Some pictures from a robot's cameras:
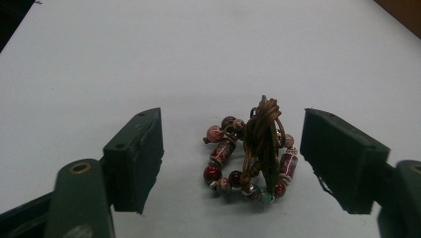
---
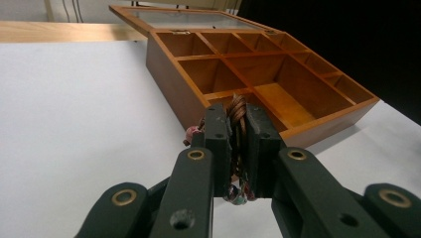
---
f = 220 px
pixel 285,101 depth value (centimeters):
32.1
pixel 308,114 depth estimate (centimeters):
31.2
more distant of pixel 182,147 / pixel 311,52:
pixel 311,52
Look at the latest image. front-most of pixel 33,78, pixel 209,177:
pixel 209,177
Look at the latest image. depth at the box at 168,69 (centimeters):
23.5
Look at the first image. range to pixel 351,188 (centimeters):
7.0
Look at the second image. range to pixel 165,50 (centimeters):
23.5
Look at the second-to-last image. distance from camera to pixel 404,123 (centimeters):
15.8
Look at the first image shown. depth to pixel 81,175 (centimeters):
5.9
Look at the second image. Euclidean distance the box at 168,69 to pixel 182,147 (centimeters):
8.7
